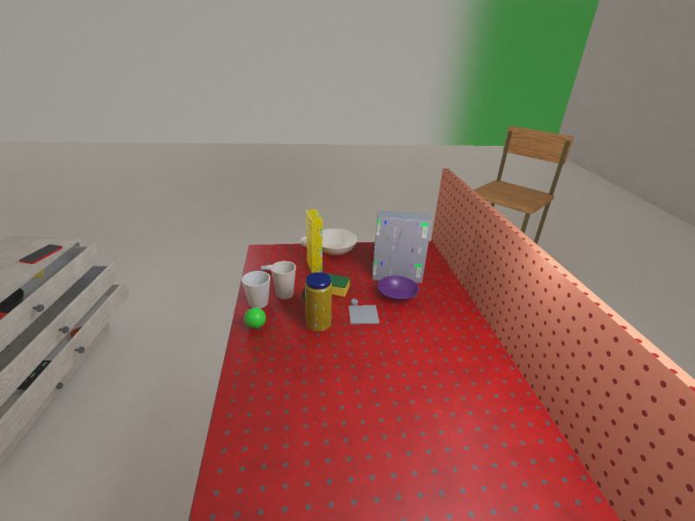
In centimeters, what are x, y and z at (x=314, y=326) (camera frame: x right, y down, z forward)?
(-8.7, 17.5, 101.9)

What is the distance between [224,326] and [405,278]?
118.0cm

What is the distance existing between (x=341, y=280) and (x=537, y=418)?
2.055 feet

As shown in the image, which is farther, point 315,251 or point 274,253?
point 274,253

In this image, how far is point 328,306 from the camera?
3.292ft

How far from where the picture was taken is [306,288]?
97.8cm

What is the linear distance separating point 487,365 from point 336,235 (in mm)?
749

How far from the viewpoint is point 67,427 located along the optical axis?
1.47 m

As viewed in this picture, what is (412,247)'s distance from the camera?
3.930ft

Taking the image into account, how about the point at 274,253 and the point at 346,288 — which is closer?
the point at 346,288

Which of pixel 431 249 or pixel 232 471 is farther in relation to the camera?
pixel 431 249

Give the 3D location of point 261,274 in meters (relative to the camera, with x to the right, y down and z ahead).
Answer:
(-0.253, 0.042, 1.128)

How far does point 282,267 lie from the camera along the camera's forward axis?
116.7cm

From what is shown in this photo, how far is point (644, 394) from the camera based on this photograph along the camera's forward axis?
23.45 inches

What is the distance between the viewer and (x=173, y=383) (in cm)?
167.4

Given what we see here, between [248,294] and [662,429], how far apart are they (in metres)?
0.93

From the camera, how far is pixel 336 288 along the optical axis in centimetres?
117.1
